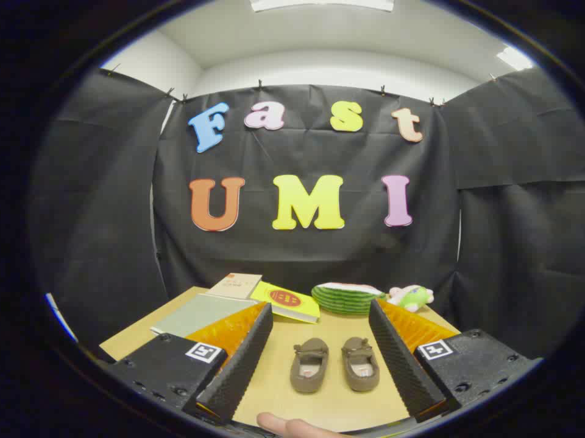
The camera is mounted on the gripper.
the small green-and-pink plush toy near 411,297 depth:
0.609 metres
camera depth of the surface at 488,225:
0.654 metres
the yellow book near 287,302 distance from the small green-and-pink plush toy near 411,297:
0.484 metres
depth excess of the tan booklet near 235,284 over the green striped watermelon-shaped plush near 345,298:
0.131 metres
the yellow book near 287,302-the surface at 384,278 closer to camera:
the yellow book near 287,302
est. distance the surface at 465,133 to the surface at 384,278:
1.116 metres
